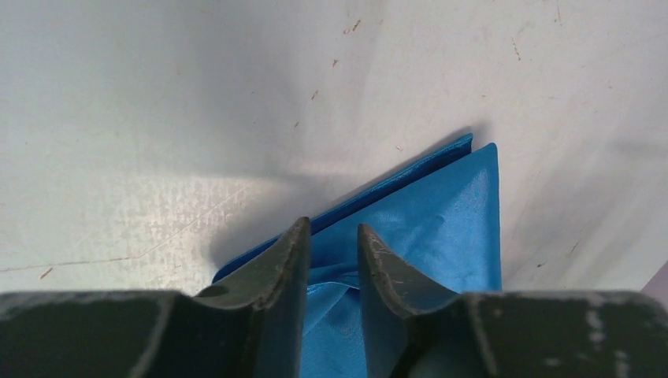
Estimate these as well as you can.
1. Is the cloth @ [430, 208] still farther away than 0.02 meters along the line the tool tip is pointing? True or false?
true
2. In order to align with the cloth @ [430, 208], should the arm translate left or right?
right
